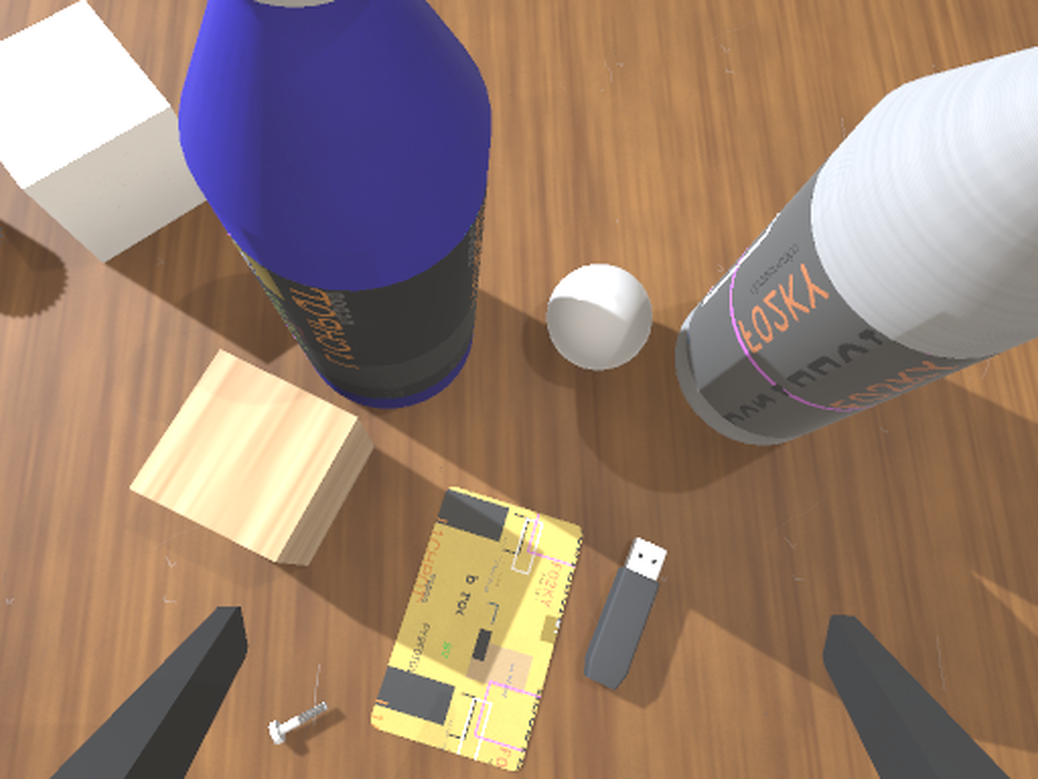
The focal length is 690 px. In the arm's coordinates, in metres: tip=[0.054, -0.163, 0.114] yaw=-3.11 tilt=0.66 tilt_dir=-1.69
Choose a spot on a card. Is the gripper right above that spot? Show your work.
Card: at (479, 629)
Spot straight below the gripper: (484, 601)
Error right in the picture ~ -0.001 m
Error up in the picture ~ -0.010 m
Picture right, in the arm's axes = (cos(yaw), sin(yaw)) = (cos(-3.11), sin(-3.11)) = (-1.000, -0.032)
Picture up, in the arm's axes = (-sin(yaw), cos(yaw)) = (0.032, -1.000)
Move = error right * picture right + error up * picture up = -0.001 * (-1.000, -0.032) + (-0.010) * (0.032, -1.000) = (0.001, 0.010) m
Goal = tip + move = (0.054, -0.163) + (0.001, 0.010) = (0.055, -0.153) m
Distance to move = sqrt(0.001**2 + 0.010**2) = 0.010 m
Lined up (within 0.02 m)? 0.010 < 0.02, so yes
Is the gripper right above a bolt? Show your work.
Bolt: at (294, 723)
Spot straight below the gripper: (484, 601)
Error right in the picture ~ -0.062 m
Error up in the picture ~ -0.039 m
Picture right, in the arm's axes = (cos(yaw), sin(yaw)) = (cos(-3.11), sin(-3.11)) = (-1.000, -0.032)
Picture up, in the arm's axes = (-sin(yaw), cos(yaw)) = (0.032, -1.000)
Move = error right * picture right + error up * picture up = -0.062 * (-1.000, -0.032) + (-0.039) * (0.032, -1.000) = (0.061, 0.041) m
Goal = tip + move = (0.054, -0.163) + (0.061, 0.041) = (0.115, -0.122) m
Distance to move = sqrt(0.061**2 + 0.041**2) = 0.073 m
Lined up (within 0.02 m)? 0.073 >= 0.02, so no
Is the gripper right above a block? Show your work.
Block: at (256, 461)
Spot straight below the gripper: (484, 601)
Error right in the picture ~ -0.073 m
Error up in the picture ~ 0.040 m
Picture right, in the arm's axes = (cos(yaw), sin(yaw)) = (cos(-3.11), sin(-3.11)) = (-1.000, -0.032)
Picture up, in the arm's axes = (-sin(yaw), cos(yaw)) = (0.032, -1.000)
Move = error right * picture right + error up * picture up = -0.073 * (-1.000, -0.032) + 0.040 * (0.032, -1.000) = (0.074, -0.038) m
Goal = tip + move = (0.054, -0.163) + (0.074, -0.038) = (0.128, -0.201) m
Distance to move = sqrt(0.074**2 + (-0.038)**2) = 0.083 m
Lined up (within 0.02 m)? 0.083 >= 0.02, so no
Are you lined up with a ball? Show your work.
Ball: at (599, 317)
Spot straight below the gripper: (484, 601)
Error right in the picture ~ 0.036 m
Error up in the picture ~ 0.097 m
Picture right, in the arm's axes = (cos(yaw), sin(yaw)) = (cos(-3.11), sin(-3.11)) = (-1.000, -0.032)
Picture up, in the arm's axes = (-sin(yaw), cos(yaw)) = (0.032, -1.000)
Move = error right * picture right + error up * picture up = 0.036 * (-1.000, -0.032) + 0.097 * (0.032, -1.000) = (-0.033, -0.098) m
Goal = tip + move = (0.054, -0.163) + (-0.033, -0.098) = (0.021, -0.261) m
Distance to move = sqrt((-0.033)**2 + (-0.098)**2) = 0.103 m
Lined up (within 0.02 m)? 0.103 >= 0.02, so no
